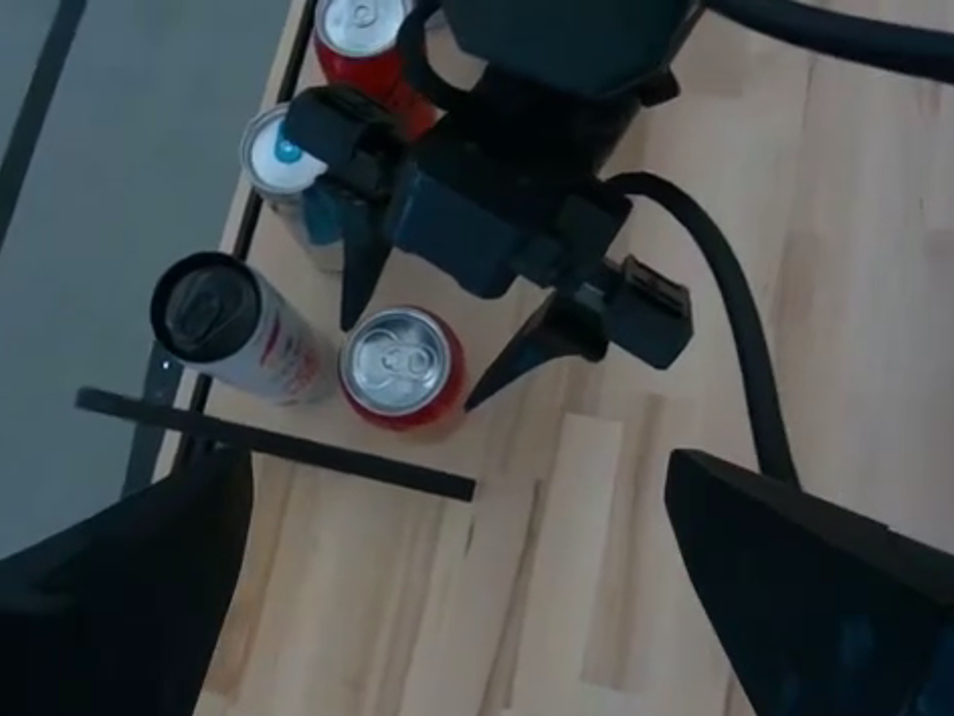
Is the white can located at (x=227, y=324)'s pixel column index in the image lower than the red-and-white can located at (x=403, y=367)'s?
yes
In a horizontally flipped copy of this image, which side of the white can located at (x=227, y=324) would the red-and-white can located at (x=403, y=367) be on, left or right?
left
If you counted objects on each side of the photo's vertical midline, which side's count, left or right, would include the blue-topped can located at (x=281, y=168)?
left
